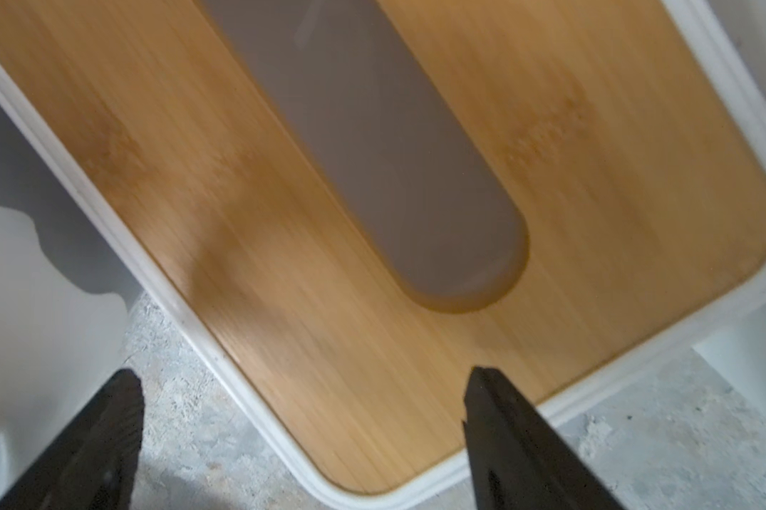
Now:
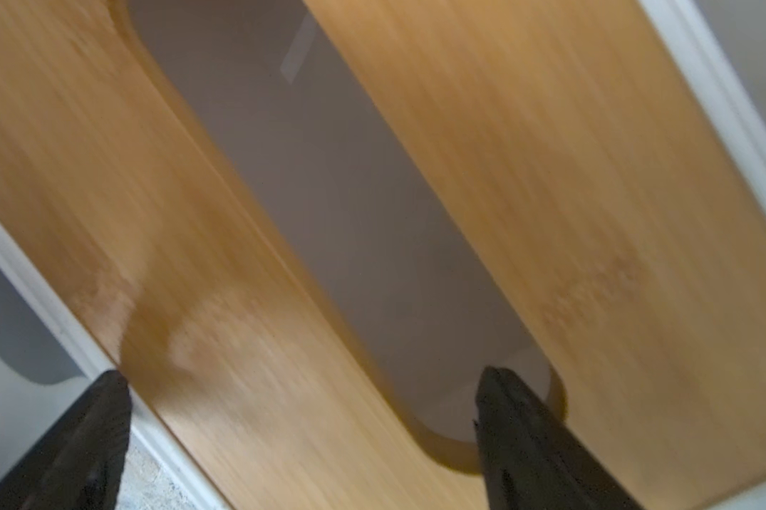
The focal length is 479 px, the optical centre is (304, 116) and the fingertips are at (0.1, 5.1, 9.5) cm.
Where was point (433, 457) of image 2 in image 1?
[410, 296]
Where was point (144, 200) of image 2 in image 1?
[151, 64]
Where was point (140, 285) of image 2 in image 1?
[147, 146]
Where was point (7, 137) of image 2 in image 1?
[30, 10]
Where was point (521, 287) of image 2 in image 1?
[486, 130]
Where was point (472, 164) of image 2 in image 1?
[439, 17]
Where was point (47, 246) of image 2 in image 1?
[64, 112]
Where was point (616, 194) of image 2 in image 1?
[564, 39]
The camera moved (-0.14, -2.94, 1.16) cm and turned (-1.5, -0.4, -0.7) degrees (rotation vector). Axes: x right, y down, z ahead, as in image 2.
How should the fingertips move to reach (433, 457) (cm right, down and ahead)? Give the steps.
Same point in image 1: (410, 296)
Lens distortion: small
Without the rotation = (410, 296) rotated by (1.5, 0.4, 0.7) degrees = (410, 283)
Parallax in y = 283 - 457 = -174 px
Pixels from centre = 283 - 116 = 167 px
Depth = (focal length · move down - pixels from centre · move ahead) / parallax = (479 · (-2.94) - 167 · 1.16) / (-174) = (-1408.26 - 193.72) / (-174) = -1601.98 / (-174) = 9.2 cm
Right of the camera ≈ 2.5 cm
Down from the camera ≈ 6.1 cm
Offset = (right, down, depth) - fingertips = (2.5, 6.1, 9.2) - (0.1, 5.1, 9.5) = (2.4, 1.0, -0.3) cm
Would the fingertips close on that exact spot? maybe
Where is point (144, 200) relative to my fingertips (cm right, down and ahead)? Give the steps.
Same point in image 1: (151, 64)
Lens distortion: small
Without the rotation = (151, 64) rotated by (1.5, 0.4, 0.7) degrees = (155, 50)
Parallax in y = 50 - 200 = -150 px
Pixels from centre = 50 - 116 = -66 px
Depth = (focal length · move down - pixels from centre · move ahead) / parallax = (479 · (-2.94) - (-66) · 1.16) / (-150) = (-1408.26 - (-76.56)) / (-150) = -1331.7 / (-150) = 8.9 cm
Right of the camera ≈ -3.0 cm
Down from the camera ≈ 1.4 cm
Offset = (right, down, depth) - fingertips = (-3.0, 1.4, 8.9) - (0.1, 5.1, 9.5) = (-3.1, -3.7, -0.6) cm
Would the fingertips close on that exact spot? no
